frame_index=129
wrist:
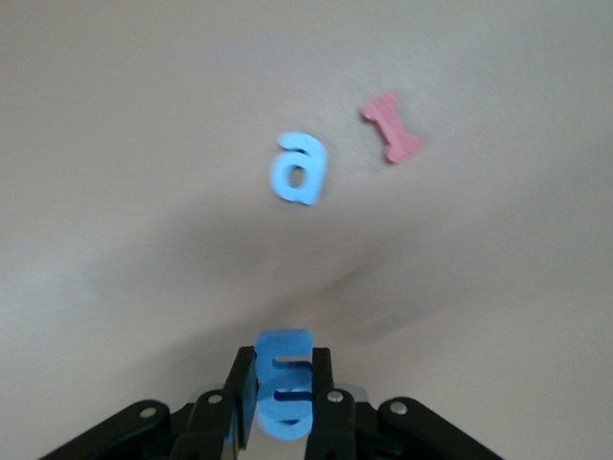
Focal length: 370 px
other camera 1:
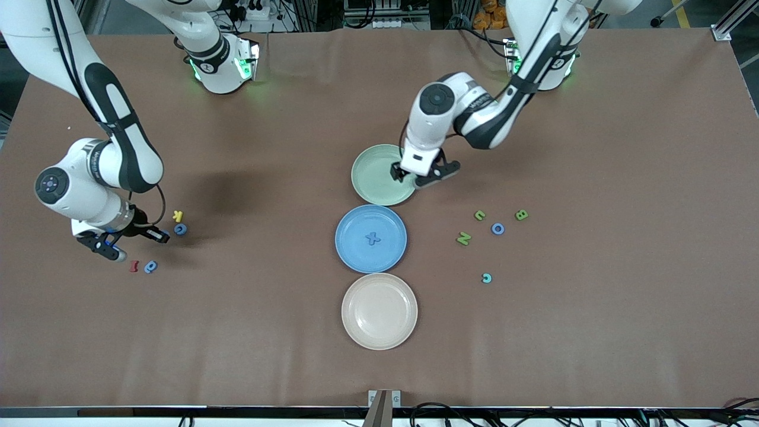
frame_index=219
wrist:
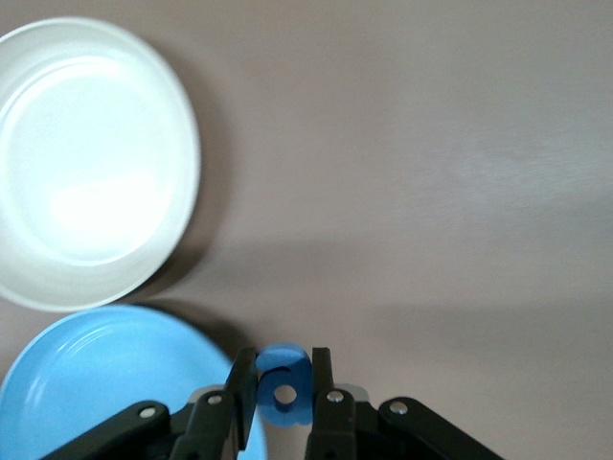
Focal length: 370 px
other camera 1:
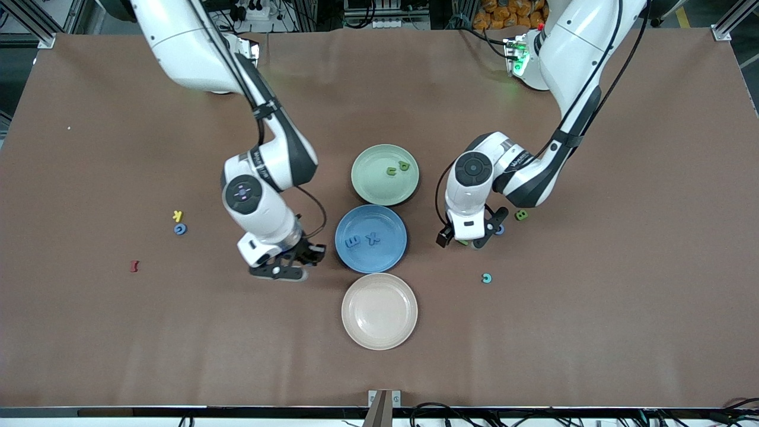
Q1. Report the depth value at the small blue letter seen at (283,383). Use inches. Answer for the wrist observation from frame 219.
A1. About 5.5 inches.

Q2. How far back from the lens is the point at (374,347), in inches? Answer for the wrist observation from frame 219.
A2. About 9.6 inches.

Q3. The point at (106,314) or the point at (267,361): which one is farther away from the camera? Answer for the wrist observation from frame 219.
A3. The point at (106,314).

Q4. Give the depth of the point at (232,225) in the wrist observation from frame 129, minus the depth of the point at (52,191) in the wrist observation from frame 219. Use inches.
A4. -3.3 inches.

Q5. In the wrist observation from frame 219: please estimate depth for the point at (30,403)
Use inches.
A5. About 10.3 inches.

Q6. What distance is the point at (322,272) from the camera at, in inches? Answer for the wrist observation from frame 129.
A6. About 7.3 inches.

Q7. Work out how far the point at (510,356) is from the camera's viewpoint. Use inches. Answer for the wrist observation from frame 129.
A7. About 7.5 inches.

